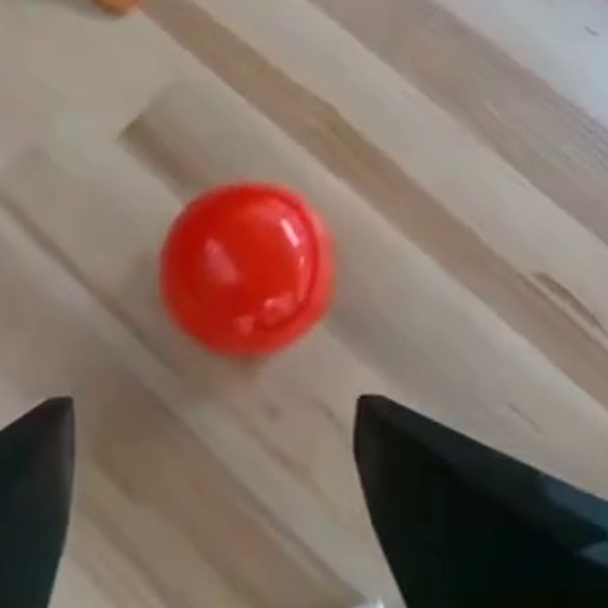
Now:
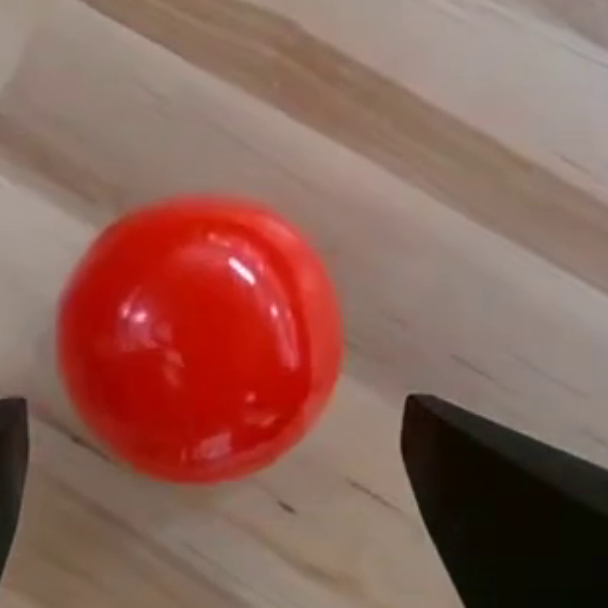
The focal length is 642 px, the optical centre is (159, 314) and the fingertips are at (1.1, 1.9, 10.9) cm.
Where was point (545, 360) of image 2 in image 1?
[453, 348]
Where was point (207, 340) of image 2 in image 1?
[258, 262]
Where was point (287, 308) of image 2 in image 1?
[308, 260]
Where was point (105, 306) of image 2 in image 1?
[200, 233]
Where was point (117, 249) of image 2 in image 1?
[209, 204]
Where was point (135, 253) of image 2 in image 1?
[222, 207]
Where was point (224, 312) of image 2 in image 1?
[271, 249]
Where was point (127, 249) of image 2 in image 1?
[216, 204]
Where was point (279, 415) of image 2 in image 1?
[283, 319]
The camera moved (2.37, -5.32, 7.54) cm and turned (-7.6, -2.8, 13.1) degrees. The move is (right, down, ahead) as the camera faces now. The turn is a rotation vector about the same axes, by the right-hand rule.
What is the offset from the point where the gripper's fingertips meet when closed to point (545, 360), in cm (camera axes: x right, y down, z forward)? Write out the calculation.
Same point in image 1: (453, 348)
Lens distortion: small
Without the rotation = (453, 348) rotated by (7.6, 2.8, -13.1) degrees = (485, 190)
Disparity in y = 190 − 360 = -170 px
Pixels from centre = 190 − 314 = -124 px
Depth = (focal length × move down − pixels from centre × move ahead) ÷ disparity = (642 × (-5.32) − (-124) × 7.54) ÷ (-170) = (-3415.44 − (-934.96)) ÷ (-170) = -2480.48 ÷ (-170) = 14.6 cm
Right of the camera = (x − centre x) × depth ÷ focal length = (545 − 159) × 14.6 ÷ 642 = 8.8 cm
Down from the camera = (y − centre y) × depth ÷ focal length = (360 − 314) × 14.6 ÷ 642 = 1.0 cm
From the fingertips = (right, down, depth) − fingertips = (8.8, 1.0, 14.6) − (1.1, 1.9, 10.9) = (7.7, -0.9, 3.7) cm
Would closing now pinch that exact spot? no
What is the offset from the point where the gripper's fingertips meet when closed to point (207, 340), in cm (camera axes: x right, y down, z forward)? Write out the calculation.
Same point in image 1: (258, 262)
Lens distortion: small
Without the rotation = (258, 262) rotated by (7.6, 2.8, -13.1) degrees = (268, 149)
Disparity in y = 149 − 340 = -191 px
Pixels from centre = 149 − 314 = -165 px
Depth = (focal length × move down − pixels from centre × move ahead) ÷ disparity = (642 × (-5.32) − (-165) × 7.54) ÷ (-191) = (-3415.44 − (-1244.1)) ÷ (-191) = -2171.34 ÷ (-191) = 11.4 cm
Right of the camera = (x − centre x) × depth ÷ focal length = (207 − 159) × 11.4 ÷ 642 = 0.9 cm
Down from the camera = (y − centre y) × depth ÷ focal length = (340 − 314) × 11.4 ÷ 642 = 0.5 cm
From the fingertips = (right, down, depth) − fingertips = (0.9, 0.5, 11.4) − (1.1, 1.9, 10.9) = (-0.2, -1.4, 0.5) cm
Would closing now pinch that exact spot? maybe
